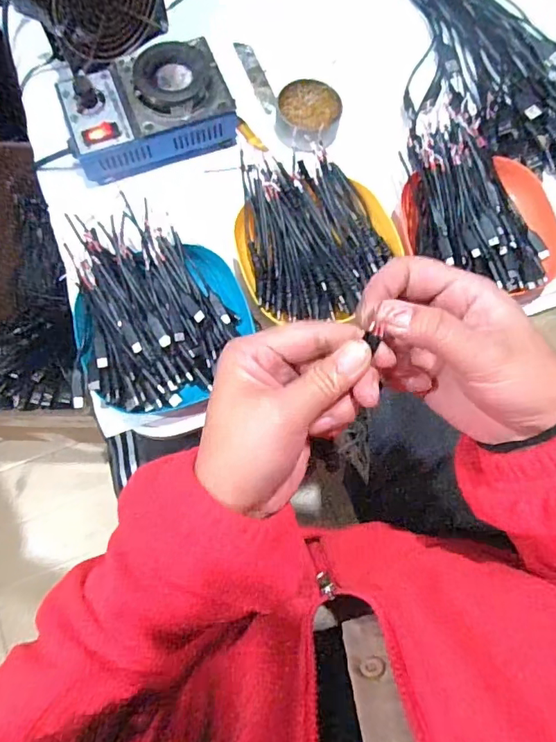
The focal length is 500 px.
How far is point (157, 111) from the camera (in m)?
0.439
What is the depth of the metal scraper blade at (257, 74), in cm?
52.0
